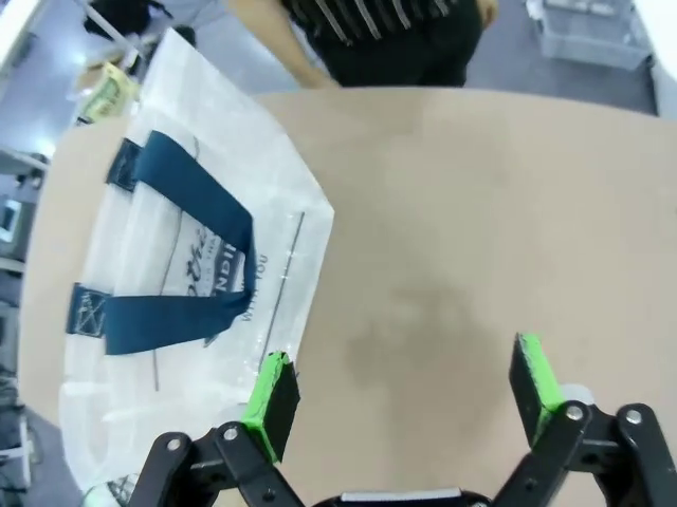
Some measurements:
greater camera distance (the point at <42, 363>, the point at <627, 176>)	point at <42, 363>
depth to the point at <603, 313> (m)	0.38
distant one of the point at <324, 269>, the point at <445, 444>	point at <324, 269>
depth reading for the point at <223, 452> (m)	0.08
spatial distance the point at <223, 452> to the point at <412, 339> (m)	0.37
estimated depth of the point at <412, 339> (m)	0.43
